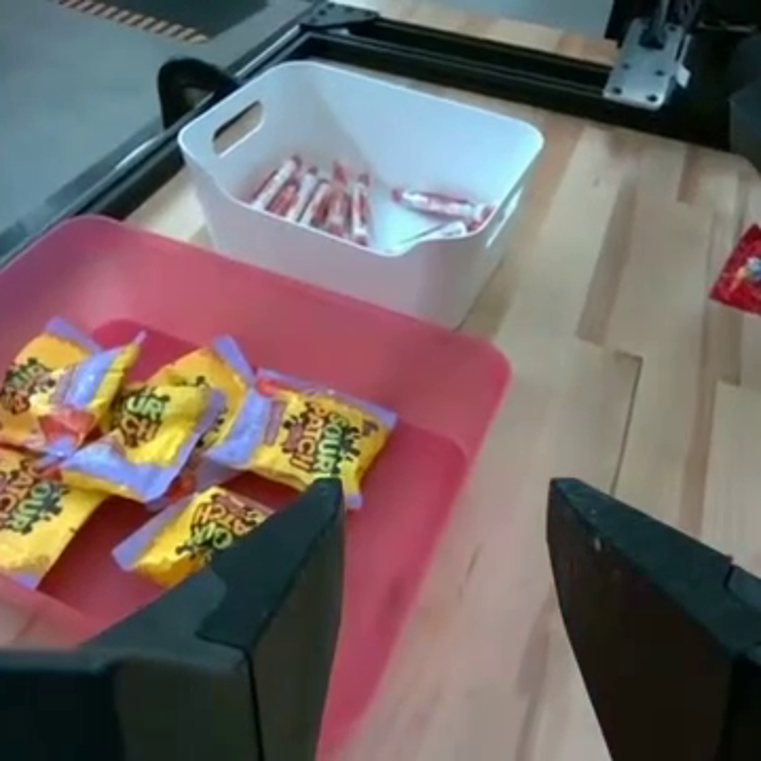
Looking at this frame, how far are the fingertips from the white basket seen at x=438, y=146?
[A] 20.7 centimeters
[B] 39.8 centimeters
[B]

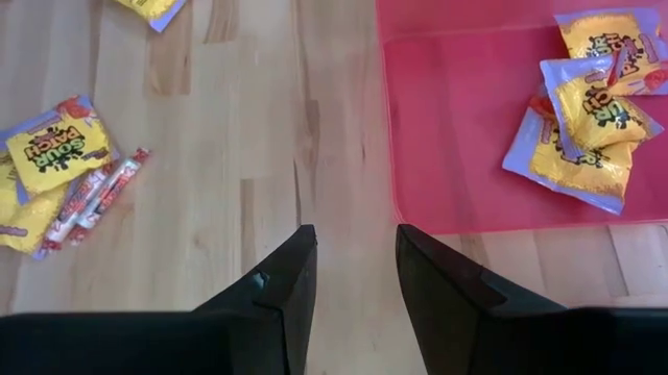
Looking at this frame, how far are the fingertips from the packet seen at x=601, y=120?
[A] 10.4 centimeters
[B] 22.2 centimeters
[B]

